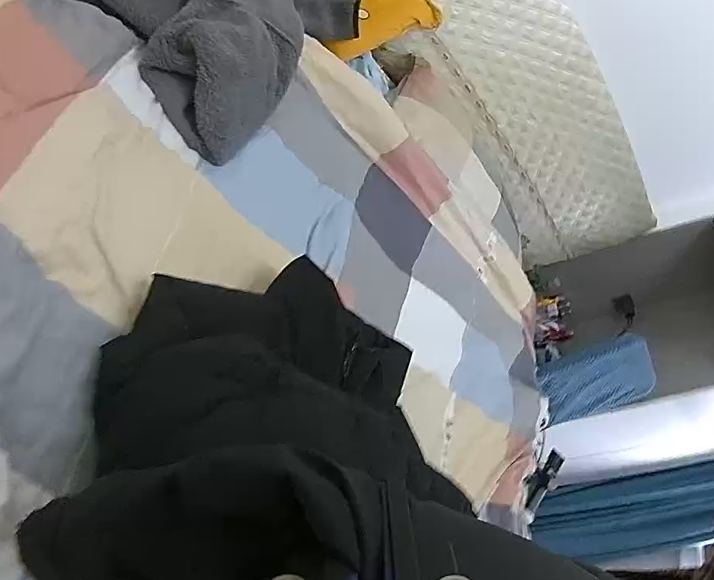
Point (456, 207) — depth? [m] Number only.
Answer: 1.065
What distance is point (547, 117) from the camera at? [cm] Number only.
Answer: 124.9
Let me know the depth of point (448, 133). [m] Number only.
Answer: 1.121
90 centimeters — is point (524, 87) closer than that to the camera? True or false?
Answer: False.
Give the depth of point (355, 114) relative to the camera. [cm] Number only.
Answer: 84.5
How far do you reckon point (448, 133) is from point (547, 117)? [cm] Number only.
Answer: 36.5
